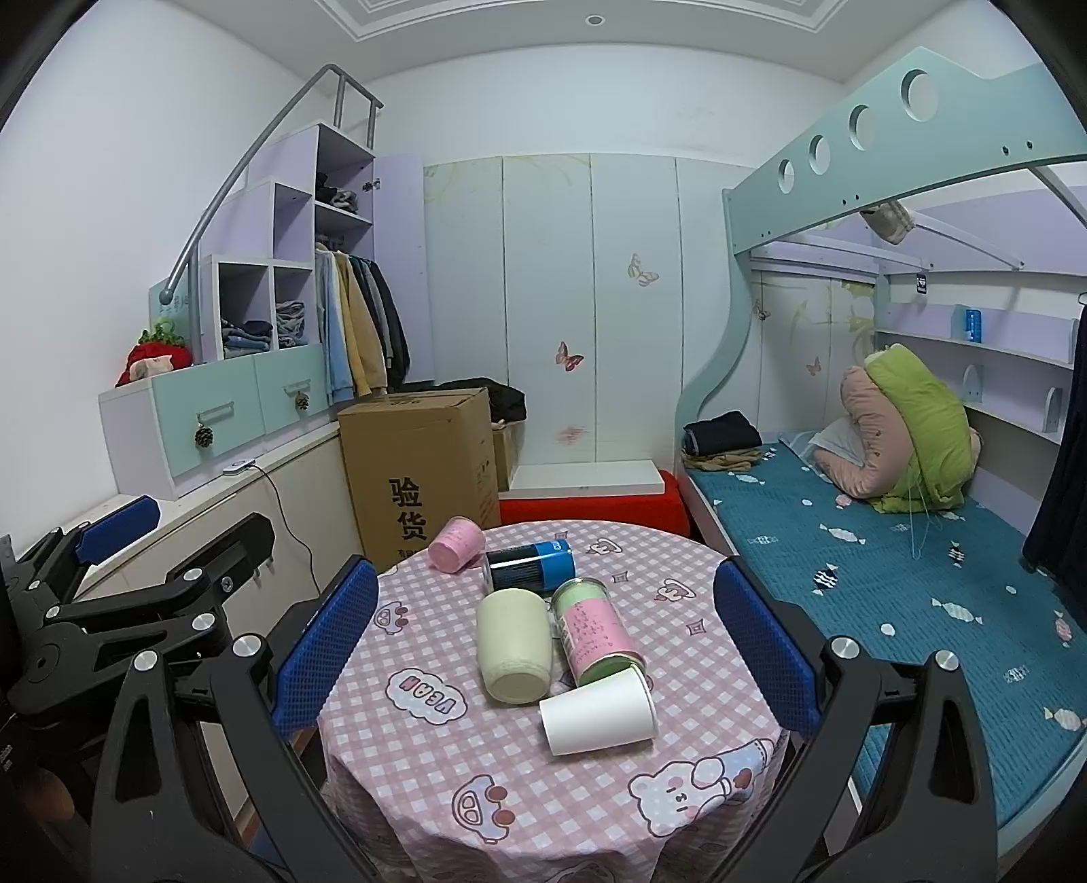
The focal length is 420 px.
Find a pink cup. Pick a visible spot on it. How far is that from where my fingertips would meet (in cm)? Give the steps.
Where the fingertips would meet: at (546, 557), depth ≈ 12.9 cm
Pink cup: at (458, 544), depth ≈ 58.4 cm
Ahead = object depth - fingertip depth = 58.4 - 12.9 = 45.5 cm
Right of the fingertips ≈ -12.3 cm
Down from the fingertips ≈ 11.0 cm
Distance = √(ahead² + right² + down²) = √(45.5² + (-12.3)² + 11.0²) = 48.4 cm
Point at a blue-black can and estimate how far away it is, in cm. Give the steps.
Pixel: (537, 568)
Edges: (484, 579), (574, 562)
Apparent size = √((574 - 484)² + (579 - 562)²) = 92 px
Actual size ≈ 11.4 cm
Depth = focal length × actual size / apparent size = 420 × 11.4 / 92 = 52.0 cm
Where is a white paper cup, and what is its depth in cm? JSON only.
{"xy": [609, 712], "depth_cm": 27.7}
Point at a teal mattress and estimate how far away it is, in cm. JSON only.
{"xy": [816, 538], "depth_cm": 104.2}
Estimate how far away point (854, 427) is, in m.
1.33
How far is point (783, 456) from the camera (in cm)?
170.1
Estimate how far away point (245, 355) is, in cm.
93.7
